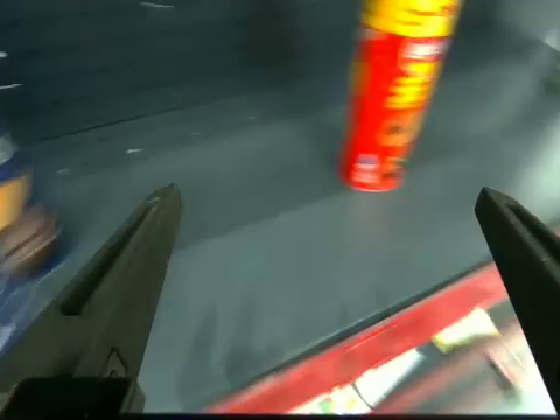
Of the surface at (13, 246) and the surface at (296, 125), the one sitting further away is the surface at (296, 125).
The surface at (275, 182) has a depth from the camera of 0.420 m.
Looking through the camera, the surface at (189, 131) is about 0.455 m away.
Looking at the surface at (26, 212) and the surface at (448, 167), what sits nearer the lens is the surface at (26, 212).
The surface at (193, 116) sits 0.444 m from the camera.
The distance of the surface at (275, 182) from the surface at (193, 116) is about 0.124 m.
